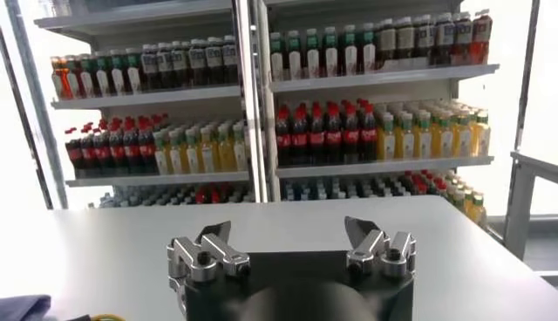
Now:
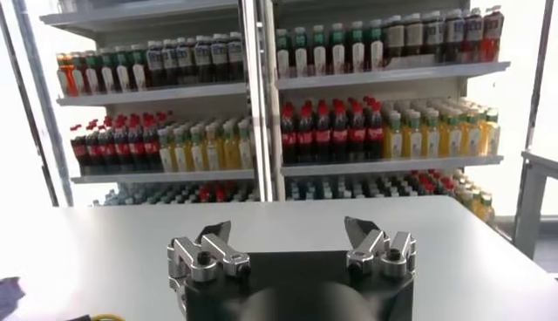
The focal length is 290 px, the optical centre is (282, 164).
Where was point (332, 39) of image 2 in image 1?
[325, 42]
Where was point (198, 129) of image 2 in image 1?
[193, 132]
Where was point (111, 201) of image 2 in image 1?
[106, 204]
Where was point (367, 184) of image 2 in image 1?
[361, 185]
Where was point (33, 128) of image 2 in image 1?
[27, 131]
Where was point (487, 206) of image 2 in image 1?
[479, 206]
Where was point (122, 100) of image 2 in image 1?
[117, 103]
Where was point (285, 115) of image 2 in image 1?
[280, 117]
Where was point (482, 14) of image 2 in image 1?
[471, 18]
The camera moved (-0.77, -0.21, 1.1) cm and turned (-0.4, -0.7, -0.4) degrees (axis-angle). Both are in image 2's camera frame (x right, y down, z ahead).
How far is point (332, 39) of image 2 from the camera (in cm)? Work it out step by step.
In image 1: (325, 42)
Lens distortion: small
Without the rotation = (325, 42) rotated by (0.4, 0.7, 0.4) degrees = (330, 40)
Parallax in x = 330 − 332 = -2 px, too small to triangulate
Estimated depth ≈ 114.3 cm
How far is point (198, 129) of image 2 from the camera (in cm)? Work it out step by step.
In image 1: (193, 132)
Lens distortion: small
Without the rotation = (193, 132) rotated by (0.4, 0.7, 0.4) degrees = (197, 129)
Parallax in x = 197 − 198 = -1 px, too small to triangulate
Estimated depth ≈ 125.9 cm
